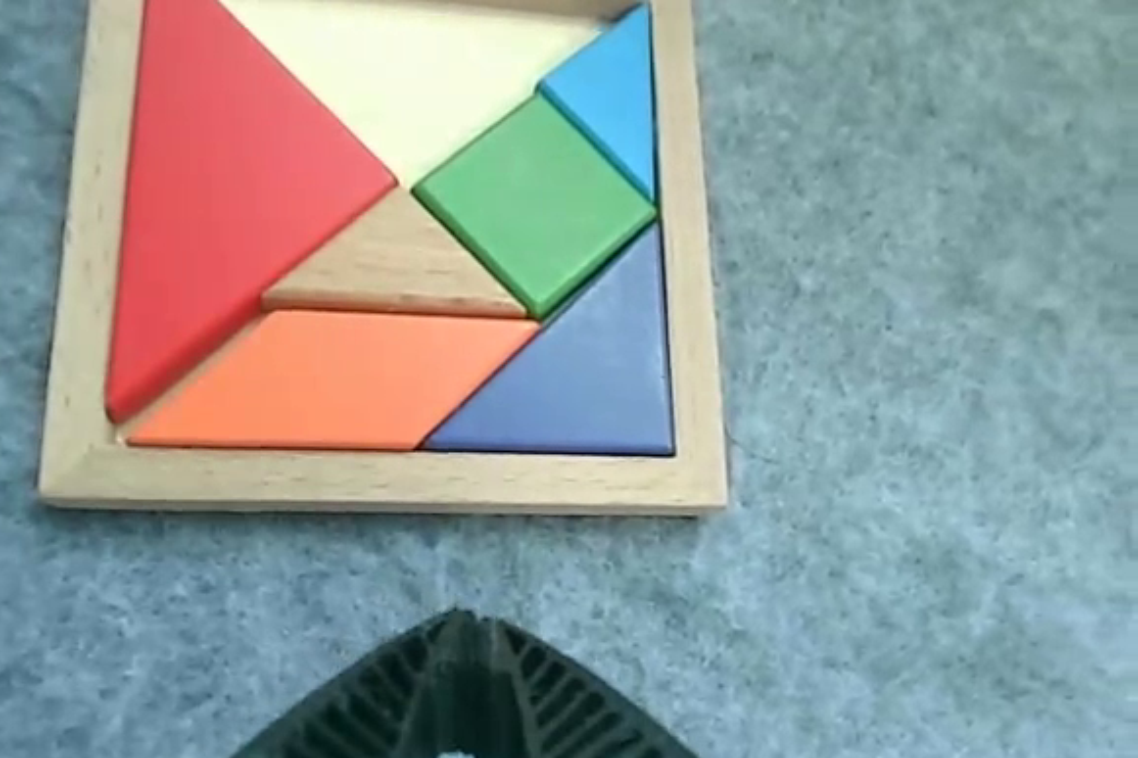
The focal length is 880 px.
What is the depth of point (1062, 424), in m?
0.201
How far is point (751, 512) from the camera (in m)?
0.182
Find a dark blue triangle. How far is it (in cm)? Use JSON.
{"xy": [592, 373], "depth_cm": 17.2}
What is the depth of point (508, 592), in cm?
16.8
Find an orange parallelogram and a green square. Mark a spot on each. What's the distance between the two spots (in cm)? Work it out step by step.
Orange parallelogram: at (328, 380), depth ~ 16.2 cm
Green square: at (529, 194), depth ~ 17.7 cm
Difference in the image plane ~ 5.3 cm
Depth difference = 17.7 - 16.2 = 1.5 cm
Total distance = sqrt(difference in the image plane**2 + depth difference**2) = sqrt(5.3**2 + 1.5**2) = 5.5 cm
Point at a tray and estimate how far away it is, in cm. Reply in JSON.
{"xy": [698, 294], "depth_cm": 18.0}
